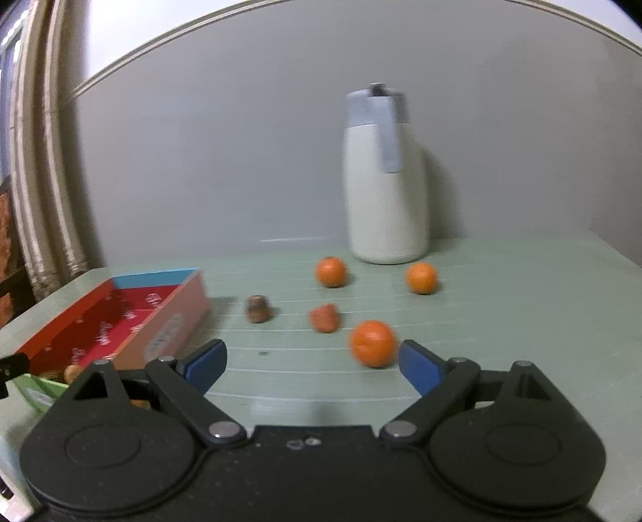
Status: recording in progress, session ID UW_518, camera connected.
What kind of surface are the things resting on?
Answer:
A pale green tabletop
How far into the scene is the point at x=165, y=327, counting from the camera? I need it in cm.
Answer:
Judging by eye, the point at x=165, y=327 is 26.9 cm from the camera.
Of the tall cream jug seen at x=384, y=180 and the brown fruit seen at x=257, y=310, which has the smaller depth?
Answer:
The tall cream jug seen at x=384, y=180 and the brown fruit seen at x=257, y=310 differ in depth, and the closer of them is the brown fruit.
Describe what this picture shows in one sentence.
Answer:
A black gripper with blue pads reaches over a pale green table holding several small orange and brown fruit-like items, a red-lined box and a tall white jug with a grey top and handle.
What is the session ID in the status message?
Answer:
UW_518
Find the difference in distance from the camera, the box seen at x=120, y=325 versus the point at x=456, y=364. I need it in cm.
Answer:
Relative to the point at x=456, y=364, the box seen at x=120, y=325 is further back by 26.5 cm.
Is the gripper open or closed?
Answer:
The gripper is open.
